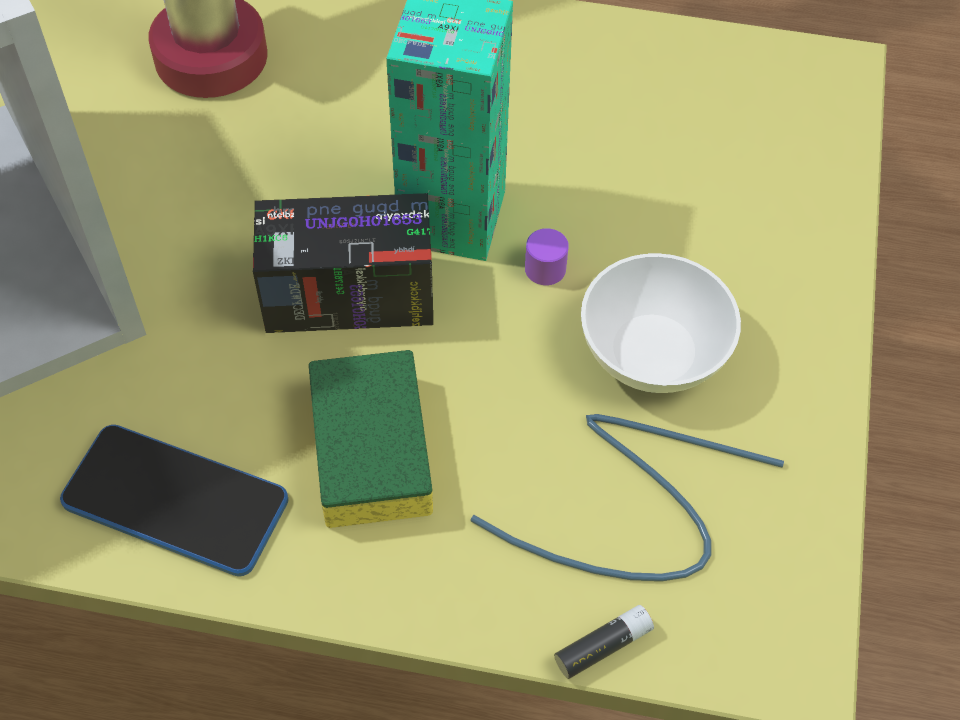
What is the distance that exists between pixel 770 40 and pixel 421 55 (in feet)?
1.364

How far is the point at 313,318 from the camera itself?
101.1 cm

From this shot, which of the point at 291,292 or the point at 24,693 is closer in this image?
the point at 291,292

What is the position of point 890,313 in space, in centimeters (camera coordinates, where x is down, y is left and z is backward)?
(-6.0, -53.0, -179.4)

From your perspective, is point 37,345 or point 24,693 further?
point 24,693

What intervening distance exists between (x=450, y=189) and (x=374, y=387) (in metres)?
0.156

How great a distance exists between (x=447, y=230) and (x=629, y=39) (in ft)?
0.916

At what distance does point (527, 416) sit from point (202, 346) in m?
0.244

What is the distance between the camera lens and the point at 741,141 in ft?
3.708

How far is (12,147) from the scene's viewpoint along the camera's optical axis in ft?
3.596

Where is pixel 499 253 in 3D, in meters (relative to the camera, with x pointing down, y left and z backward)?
(-0.082, -0.015, -1.066)

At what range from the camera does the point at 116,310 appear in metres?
0.983

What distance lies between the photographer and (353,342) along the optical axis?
1.021 meters

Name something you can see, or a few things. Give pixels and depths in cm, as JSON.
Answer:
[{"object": "box", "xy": [452, 116], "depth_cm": 93.3}, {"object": "sponge", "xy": [370, 439], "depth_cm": 93.4}]

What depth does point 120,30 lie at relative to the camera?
1190 mm

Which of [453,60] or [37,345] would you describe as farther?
[37,345]

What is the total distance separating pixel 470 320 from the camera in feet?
3.387

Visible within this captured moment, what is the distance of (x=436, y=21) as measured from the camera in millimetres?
918
